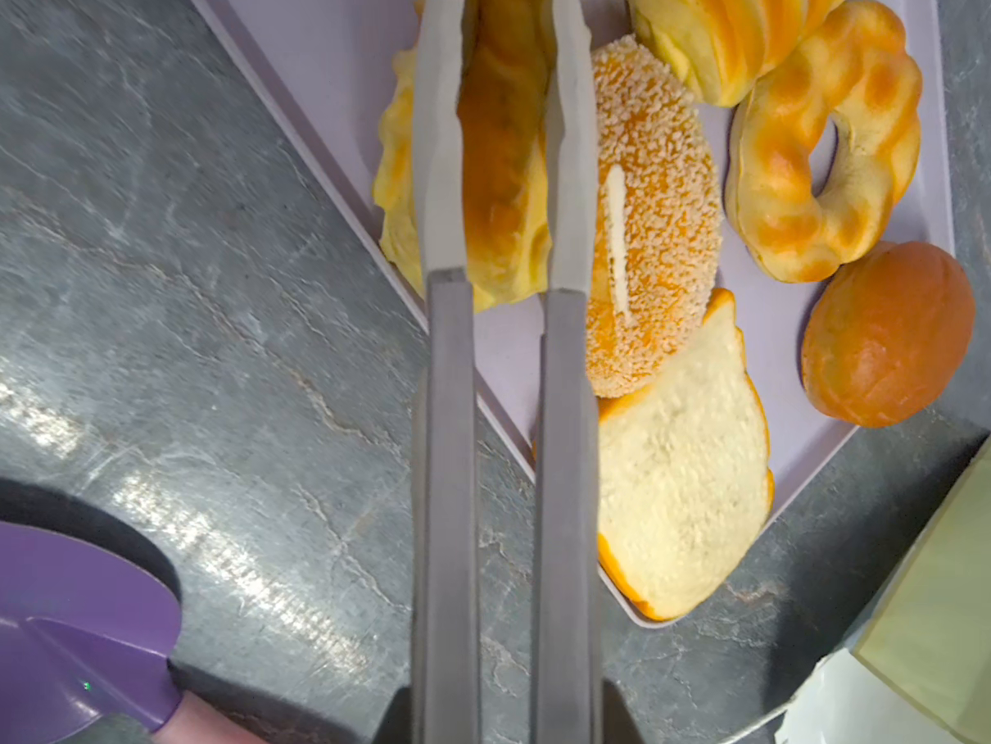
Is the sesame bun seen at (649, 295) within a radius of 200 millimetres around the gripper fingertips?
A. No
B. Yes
B
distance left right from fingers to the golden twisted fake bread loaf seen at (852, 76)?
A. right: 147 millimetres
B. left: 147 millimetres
A
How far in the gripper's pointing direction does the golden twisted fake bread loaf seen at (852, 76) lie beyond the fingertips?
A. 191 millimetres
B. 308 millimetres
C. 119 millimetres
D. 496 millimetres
A
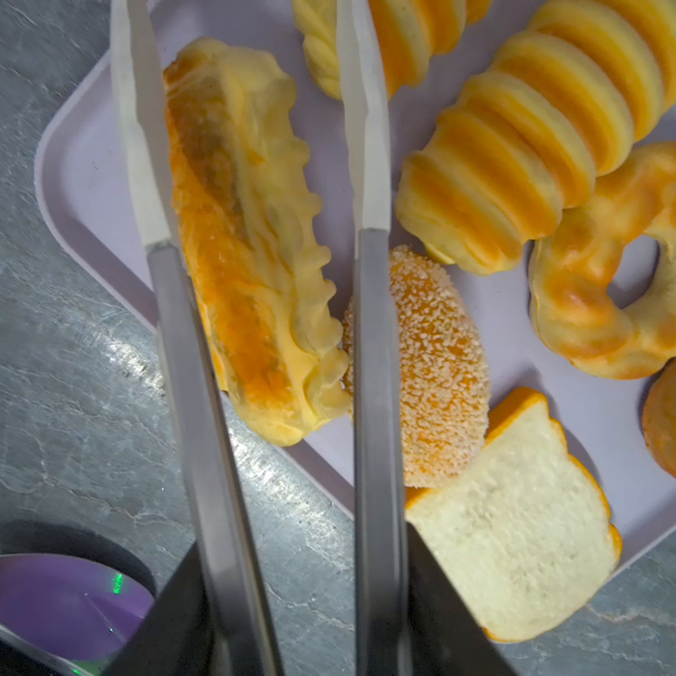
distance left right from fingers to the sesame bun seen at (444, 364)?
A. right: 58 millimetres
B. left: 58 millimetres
A
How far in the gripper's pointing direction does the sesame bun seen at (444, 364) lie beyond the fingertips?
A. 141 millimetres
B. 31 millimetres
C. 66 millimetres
C
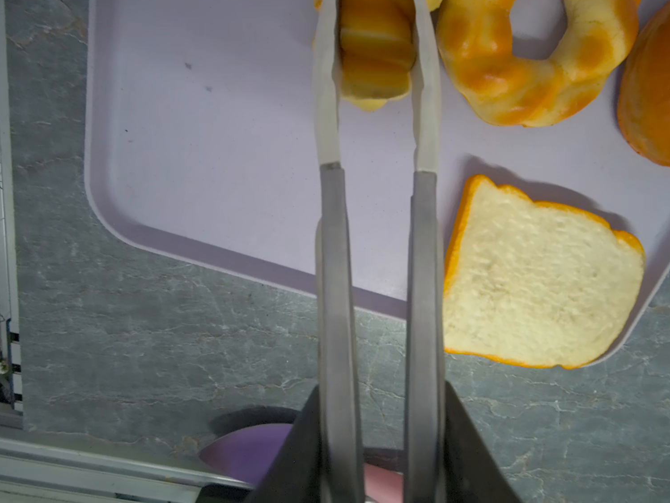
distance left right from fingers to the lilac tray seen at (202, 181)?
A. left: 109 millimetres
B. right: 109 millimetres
A
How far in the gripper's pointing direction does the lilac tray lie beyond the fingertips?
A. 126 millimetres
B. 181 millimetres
A
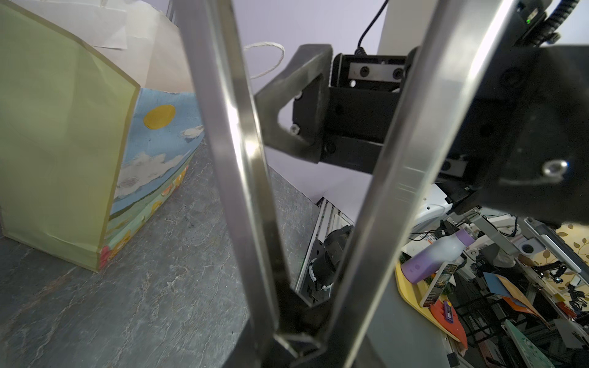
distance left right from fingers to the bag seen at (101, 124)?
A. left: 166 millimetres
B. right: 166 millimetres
A
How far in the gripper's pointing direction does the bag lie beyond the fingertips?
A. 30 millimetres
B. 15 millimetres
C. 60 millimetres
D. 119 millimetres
D
